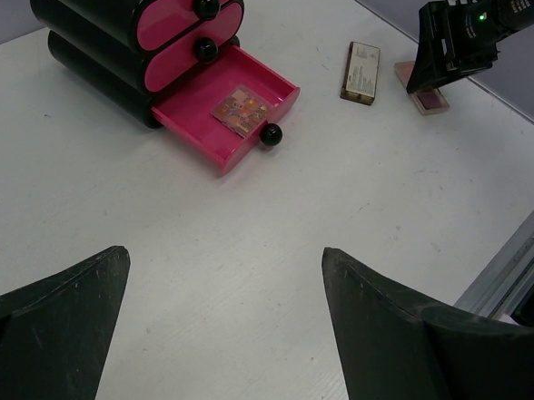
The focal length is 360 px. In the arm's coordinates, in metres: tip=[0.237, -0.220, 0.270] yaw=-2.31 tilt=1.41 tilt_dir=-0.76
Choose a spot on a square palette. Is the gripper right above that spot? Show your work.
Square palette: at (241, 107)
Where the gripper would land: (206, 353)
Error right in the picture ~ 0.032 m
Error up in the picture ~ 0.326 m
Picture right, in the arm's axes = (cos(yaw), sin(yaw)) = (cos(-2.31), sin(-2.31)) = (-0.674, -0.739)
Picture up, in the arm's axes = (-sin(yaw), cos(yaw)) = (0.739, -0.674)
Move = error right * picture right + error up * picture up = 0.032 * (-0.674, -0.739) + 0.326 * (0.739, -0.674) = (0.219, -0.243) m
New position = tip + move = (0.237, -0.220) + (0.219, -0.243) = (0.456, -0.463) m
Distance to move = sqrt(0.219**2 + (-0.243)**2) = 0.327 m
Lined up (within 0.02 m)? 0.327 >= 0.02, so no
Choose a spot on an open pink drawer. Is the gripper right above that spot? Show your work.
Open pink drawer: at (191, 117)
Where the gripper would land: (206, 353)
Error right in the picture ~ -0.037 m
Error up in the picture ~ 0.306 m
Picture right, in the arm's axes = (cos(yaw), sin(yaw)) = (cos(-2.31), sin(-2.31)) = (-0.674, -0.739)
Picture up, in the arm's axes = (-sin(yaw), cos(yaw)) = (0.739, -0.674)
Move = error right * picture right + error up * picture up = -0.037 * (-0.674, -0.739) + 0.306 * (0.739, -0.674) = (0.251, -0.179) m
New position = tip + move = (0.237, -0.220) + (0.251, -0.179) = (0.488, -0.399) m
Distance to move = sqrt(0.251**2 + (-0.179)**2) = 0.308 m
Lined up (within 0.02 m)? 0.308 >= 0.02, so no
